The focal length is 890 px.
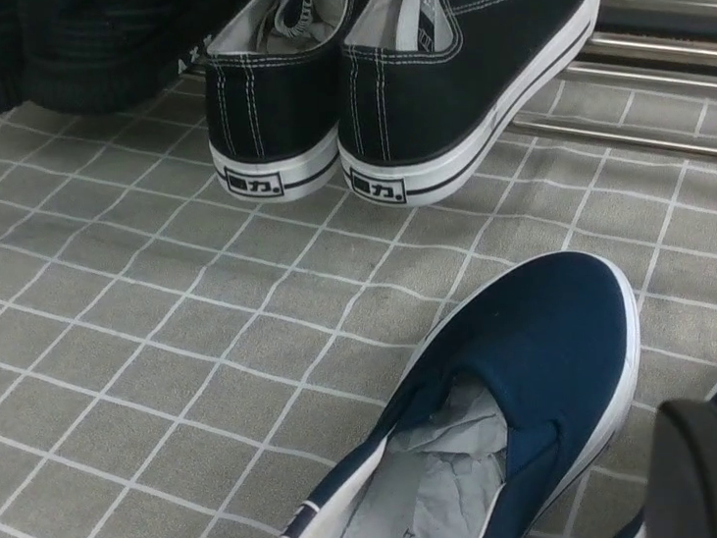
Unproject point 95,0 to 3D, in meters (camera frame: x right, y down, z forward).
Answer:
(-0.139, -0.142, 0.467)

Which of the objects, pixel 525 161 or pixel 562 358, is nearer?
pixel 562 358

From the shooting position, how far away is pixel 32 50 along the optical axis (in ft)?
1.53

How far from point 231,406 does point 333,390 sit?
4.9cm

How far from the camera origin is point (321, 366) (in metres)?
0.44

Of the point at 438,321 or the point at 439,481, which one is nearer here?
the point at 439,481

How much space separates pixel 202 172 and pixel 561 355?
0.988 ft

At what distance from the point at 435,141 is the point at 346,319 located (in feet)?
0.36

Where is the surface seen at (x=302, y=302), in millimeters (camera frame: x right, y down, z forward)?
(-30, 18, 469)

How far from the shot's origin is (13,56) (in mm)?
481

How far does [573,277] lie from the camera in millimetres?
394

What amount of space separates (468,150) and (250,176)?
103 millimetres

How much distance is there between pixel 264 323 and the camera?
46.0cm

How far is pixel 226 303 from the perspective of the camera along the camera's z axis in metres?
0.47

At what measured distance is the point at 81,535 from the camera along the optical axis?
0.38 m

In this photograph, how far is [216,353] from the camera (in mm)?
447

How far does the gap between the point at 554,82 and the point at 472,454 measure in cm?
34.4

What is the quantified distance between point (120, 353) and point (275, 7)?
19.1cm

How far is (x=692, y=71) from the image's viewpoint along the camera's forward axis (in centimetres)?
57.3

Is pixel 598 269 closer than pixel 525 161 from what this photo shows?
Yes

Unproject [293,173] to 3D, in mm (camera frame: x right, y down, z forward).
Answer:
(-31, -45, 419)
